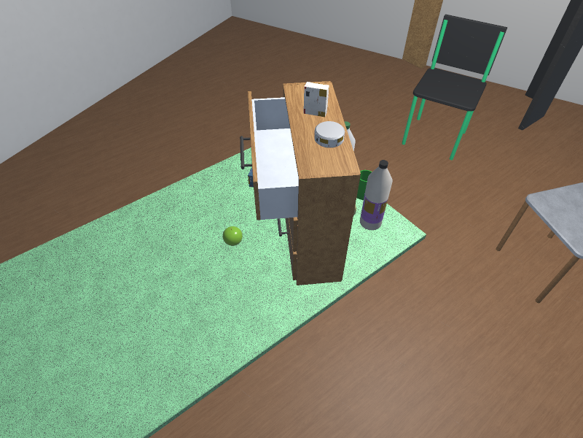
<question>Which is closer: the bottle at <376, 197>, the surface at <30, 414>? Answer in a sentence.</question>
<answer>Between the bottle at <376, 197> and the surface at <30, 414>, the one more in the foreground is the surface at <30, 414>.</answer>
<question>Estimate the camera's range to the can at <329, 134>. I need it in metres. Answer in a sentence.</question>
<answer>Measured from the camera, the can at <329, 134> is 1.14 m away.</answer>
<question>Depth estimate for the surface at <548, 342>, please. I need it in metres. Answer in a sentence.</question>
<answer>The distance between the lens and the surface at <548, 342> is 2.16 m.</answer>
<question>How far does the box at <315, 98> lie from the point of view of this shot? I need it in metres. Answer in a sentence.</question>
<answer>From the lens, the box at <315, 98> is about 1.21 m away.</answer>
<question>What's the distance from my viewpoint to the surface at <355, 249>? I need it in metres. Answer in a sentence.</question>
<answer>The estimated depth of the surface at <355, 249> from the camera is 1.56 m.</answer>
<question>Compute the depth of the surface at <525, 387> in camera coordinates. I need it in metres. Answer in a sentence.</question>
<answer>Relative to the camera, the surface at <525, 387> sits at a depth of 2.00 m.</answer>
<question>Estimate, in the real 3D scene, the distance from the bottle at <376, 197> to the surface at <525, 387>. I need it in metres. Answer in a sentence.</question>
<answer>Measured point to point, the bottle at <376, 197> and the surface at <525, 387> are 1.33 m apart.</answer>
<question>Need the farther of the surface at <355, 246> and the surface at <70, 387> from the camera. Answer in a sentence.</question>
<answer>From the camera's viewpoint, the farther of the surface at <355, 246> and the surface at <70, 387> is the surface at <355, 246>.</answer>
